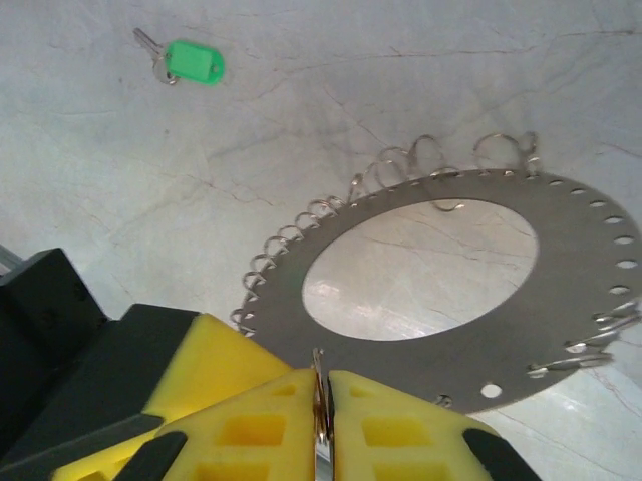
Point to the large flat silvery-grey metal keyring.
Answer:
(567, 302)

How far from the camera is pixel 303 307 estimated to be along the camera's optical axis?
0.25 metres

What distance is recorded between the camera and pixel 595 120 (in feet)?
0.56

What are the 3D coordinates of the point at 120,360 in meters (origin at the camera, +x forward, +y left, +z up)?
(0.105, 0.052, -0.032)

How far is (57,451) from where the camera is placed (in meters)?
0.09

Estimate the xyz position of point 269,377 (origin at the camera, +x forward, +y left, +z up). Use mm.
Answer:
(105, 13, -36)

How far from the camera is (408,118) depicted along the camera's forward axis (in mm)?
206

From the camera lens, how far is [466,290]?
20.7 cm

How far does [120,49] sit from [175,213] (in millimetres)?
130

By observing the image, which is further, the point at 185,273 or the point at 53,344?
the point at 185,273

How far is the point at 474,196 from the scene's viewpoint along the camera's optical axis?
0.20m

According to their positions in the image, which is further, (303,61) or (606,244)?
(303,61)

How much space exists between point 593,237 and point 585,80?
6.9 centimetres

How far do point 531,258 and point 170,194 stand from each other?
24.1cm

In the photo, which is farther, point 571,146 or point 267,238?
point 267,238

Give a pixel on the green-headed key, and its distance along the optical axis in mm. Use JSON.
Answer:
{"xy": [192, 62], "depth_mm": 258}

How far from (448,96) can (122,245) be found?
0.27 metres

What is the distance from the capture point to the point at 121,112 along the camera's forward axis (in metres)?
0.30

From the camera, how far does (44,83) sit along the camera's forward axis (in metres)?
0.34
